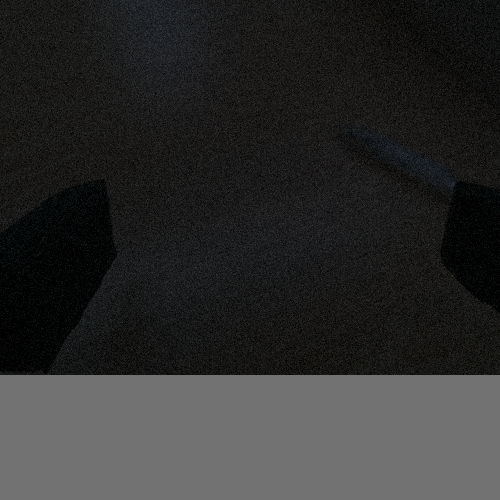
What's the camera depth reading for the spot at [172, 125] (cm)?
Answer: The estimated depth of the spot at [172, 125] from the camera is 15.7cm.
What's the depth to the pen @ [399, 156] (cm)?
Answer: Looking through the camera, the pen @ [399, 156] is about 15.8cm away.
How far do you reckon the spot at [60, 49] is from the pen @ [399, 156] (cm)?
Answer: The distance from the spot at [60, 49] to the pen @ [399, 156] is 17.8cm.
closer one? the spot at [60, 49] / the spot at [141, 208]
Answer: Comparing the spot at [60, 49] with the spot at [141, 208], the nearer to the camera is the spot at [141, 208].
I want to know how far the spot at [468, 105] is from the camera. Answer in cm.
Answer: The image puts the spot at [468, 105] at a depth of 20.4cm.
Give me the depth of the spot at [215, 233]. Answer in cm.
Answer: The depth of the spot at [215, 233] is 13.2cm.
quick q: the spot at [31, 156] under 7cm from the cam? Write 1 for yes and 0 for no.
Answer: 0
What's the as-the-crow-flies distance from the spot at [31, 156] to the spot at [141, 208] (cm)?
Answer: From the spot at [31, 156] to the spot at [141, 208] it is 5.1cm.
